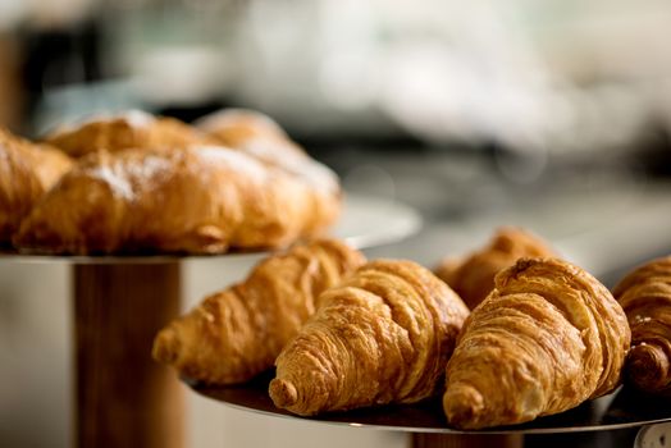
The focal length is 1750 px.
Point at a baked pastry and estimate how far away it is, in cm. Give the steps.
Position in the image: (176, 205)
Edges: (32, 210), (337, 200)
Span in pixels = √((337 − 32)² + (210 − 200)²) = 305 px
Real span ≈ 15.5 cm
Distance from the camera = focal length × real span ÷ span in pixels = 1750 × 15.5 ÷ 305 = 88.9 cm
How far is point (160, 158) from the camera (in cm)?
90.6
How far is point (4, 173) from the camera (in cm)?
90.0
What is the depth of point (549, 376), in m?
0.67
